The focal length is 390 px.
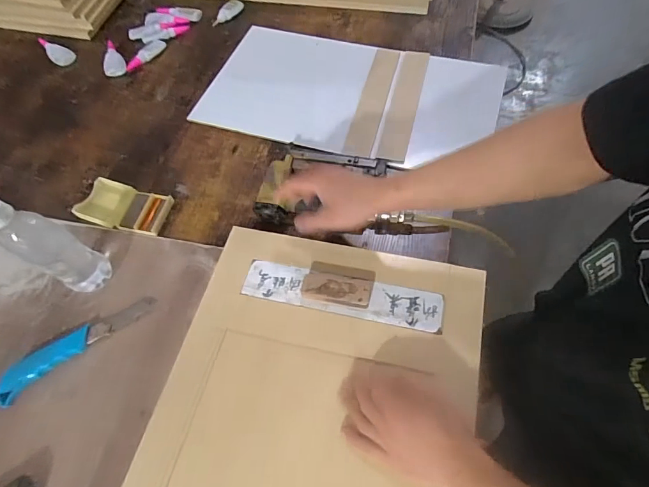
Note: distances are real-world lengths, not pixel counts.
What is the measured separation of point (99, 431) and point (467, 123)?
0.74m

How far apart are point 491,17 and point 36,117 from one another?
7.331ft

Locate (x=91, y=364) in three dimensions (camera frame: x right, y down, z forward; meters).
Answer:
(-0.315, 0.164, 0.554)

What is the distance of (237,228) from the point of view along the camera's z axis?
620mm

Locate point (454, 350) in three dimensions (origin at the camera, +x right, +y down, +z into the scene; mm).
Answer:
(171, 140, 499)

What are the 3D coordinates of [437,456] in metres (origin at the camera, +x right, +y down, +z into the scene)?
(0.119, 0.223, 0.401)

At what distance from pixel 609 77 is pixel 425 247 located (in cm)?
212.5

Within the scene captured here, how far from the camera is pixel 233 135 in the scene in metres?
0.74

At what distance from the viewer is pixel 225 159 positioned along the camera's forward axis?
2.370 ft

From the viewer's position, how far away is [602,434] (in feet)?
1.00

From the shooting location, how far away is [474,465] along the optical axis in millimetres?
374

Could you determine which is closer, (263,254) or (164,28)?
(263,254)

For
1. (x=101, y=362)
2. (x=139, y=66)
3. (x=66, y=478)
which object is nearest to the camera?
(x=66, y=478)

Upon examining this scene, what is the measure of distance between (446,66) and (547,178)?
1.595ft

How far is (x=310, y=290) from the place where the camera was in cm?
54.6

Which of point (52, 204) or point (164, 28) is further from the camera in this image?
point (164, 28)

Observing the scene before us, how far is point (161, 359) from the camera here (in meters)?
0.56

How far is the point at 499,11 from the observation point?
2.13 meters

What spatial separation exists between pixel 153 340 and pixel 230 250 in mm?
165

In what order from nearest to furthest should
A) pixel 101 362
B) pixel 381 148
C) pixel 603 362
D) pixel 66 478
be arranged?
pixel 603 362, pixel 66 478, pixel 101 362, pixel 381 148

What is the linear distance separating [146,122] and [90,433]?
1.763 ft

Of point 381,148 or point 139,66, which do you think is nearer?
point 381,148

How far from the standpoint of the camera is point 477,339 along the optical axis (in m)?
0.50
